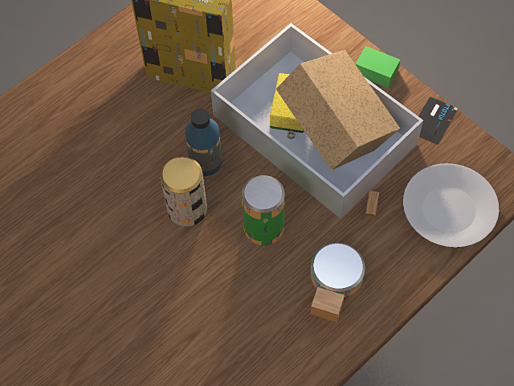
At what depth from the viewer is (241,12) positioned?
5.778 ft

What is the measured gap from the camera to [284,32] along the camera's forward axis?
1644 millimetres

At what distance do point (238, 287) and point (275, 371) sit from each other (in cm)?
15.1

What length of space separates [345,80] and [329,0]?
3.726ft

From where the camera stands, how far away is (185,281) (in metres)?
1.49

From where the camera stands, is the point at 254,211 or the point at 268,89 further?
the point at 268,89

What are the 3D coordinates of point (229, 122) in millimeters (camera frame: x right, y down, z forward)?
(-48, -122, 1617)

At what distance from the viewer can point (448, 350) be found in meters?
2.11

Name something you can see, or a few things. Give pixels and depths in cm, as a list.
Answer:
- can [184, 190]: 143.7 cm
- card [435, 119]: 163.6 cm

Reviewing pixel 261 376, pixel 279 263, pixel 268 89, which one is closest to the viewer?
pixel 261 376

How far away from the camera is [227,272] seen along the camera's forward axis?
4.922 feet

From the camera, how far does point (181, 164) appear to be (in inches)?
57.39

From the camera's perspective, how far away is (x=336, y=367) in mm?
1421

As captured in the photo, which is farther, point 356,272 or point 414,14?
point 414,14

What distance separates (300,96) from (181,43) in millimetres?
228

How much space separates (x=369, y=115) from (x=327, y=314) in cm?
33.3

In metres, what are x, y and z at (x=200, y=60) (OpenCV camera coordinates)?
(-0.097, -0.226, 1.596)

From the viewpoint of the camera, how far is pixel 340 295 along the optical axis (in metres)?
1.44
